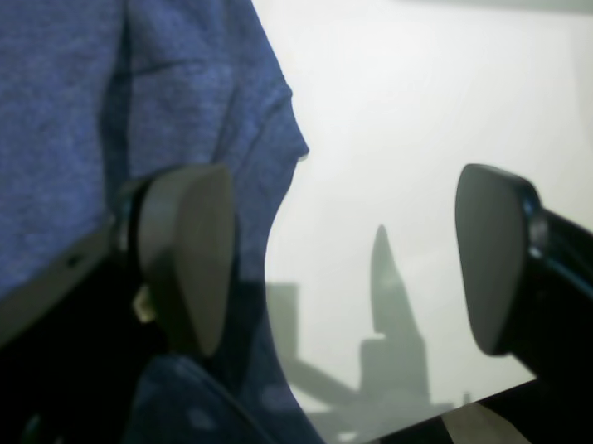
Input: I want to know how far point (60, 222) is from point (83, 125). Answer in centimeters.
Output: roughly 3.1 centimeters
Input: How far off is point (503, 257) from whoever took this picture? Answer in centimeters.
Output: Around 7.8 centimeters.
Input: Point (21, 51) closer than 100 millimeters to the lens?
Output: No
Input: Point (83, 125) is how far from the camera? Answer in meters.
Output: 0.155 meters, roughly.
